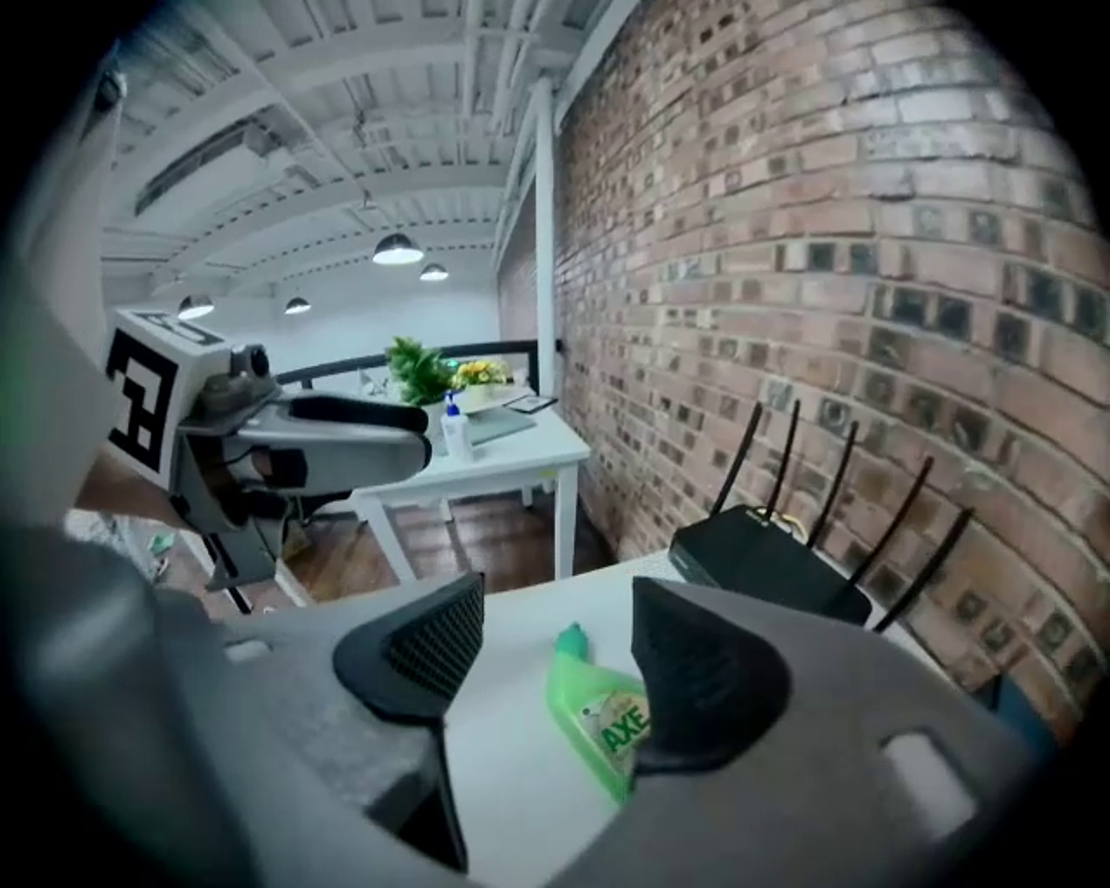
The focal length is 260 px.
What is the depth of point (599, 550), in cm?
128.4
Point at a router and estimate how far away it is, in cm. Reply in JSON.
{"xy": [737, 550], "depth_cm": 28.5}
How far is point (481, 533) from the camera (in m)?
1.45
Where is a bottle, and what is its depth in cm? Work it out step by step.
Location: (457, 427)
Opposite edges: (451, 395), (460, 461)
Span in the image = sqrt((460 - 451)^2 + (461 - 395)^2) = 67 px
Actual span: about 14.9 cm
Distance = focal length * actual span / span in the image = 260 * 14.9 / 67 = 57.8 cm
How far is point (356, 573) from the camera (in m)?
1.15
